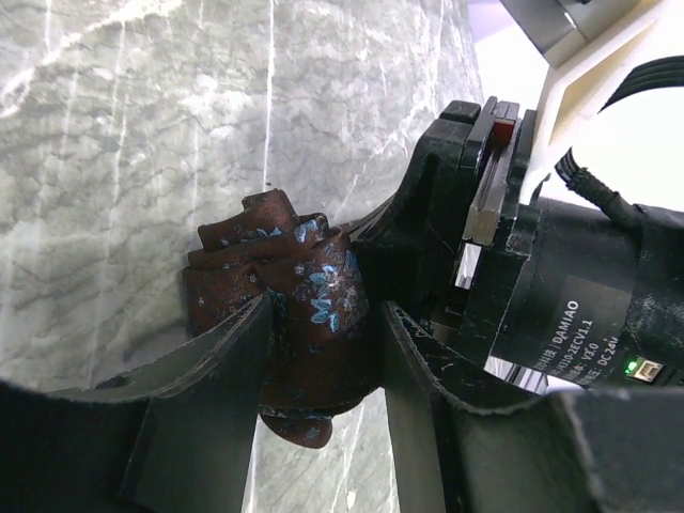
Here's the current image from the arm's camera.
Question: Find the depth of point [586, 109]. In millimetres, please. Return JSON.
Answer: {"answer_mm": 95}

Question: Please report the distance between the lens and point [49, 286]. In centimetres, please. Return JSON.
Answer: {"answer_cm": 14.0}

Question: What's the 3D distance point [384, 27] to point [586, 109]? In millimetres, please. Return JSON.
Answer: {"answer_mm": 300}

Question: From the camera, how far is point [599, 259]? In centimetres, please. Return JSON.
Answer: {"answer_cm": 11.6}

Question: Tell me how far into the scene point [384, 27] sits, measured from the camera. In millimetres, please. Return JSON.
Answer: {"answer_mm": 348}

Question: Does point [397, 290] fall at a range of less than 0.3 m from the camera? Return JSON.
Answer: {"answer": true}

